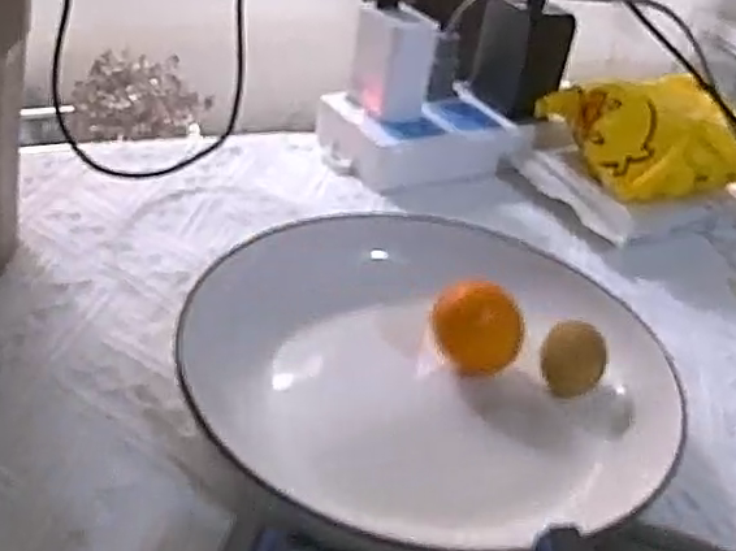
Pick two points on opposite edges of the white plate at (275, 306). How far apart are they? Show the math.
True size ~ 17.0 cm
Opposite edges: (177, 325), (680, 460)
Size in the image = sqrt((680 - 177)**2 + (460 - 325)**2) = 521 px
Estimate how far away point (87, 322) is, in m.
0.291
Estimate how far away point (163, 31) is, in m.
1.663
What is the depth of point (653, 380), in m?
0.284
